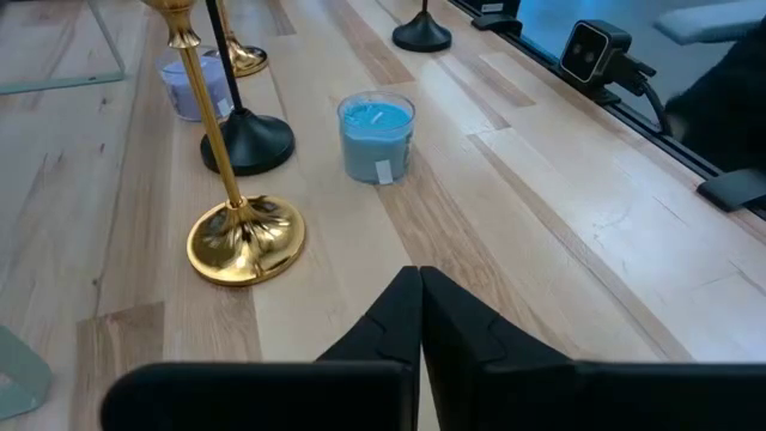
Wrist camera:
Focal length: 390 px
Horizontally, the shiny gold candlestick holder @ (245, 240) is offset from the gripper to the left.
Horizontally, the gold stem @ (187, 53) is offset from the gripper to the left.
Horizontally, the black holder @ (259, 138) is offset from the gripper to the left.
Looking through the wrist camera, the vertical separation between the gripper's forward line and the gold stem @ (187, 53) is seven centimetres up.
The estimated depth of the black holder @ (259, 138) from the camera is twenty-nine centimetres.
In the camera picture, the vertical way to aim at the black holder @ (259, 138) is up.
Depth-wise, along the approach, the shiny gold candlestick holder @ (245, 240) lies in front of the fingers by eleven centimetres.
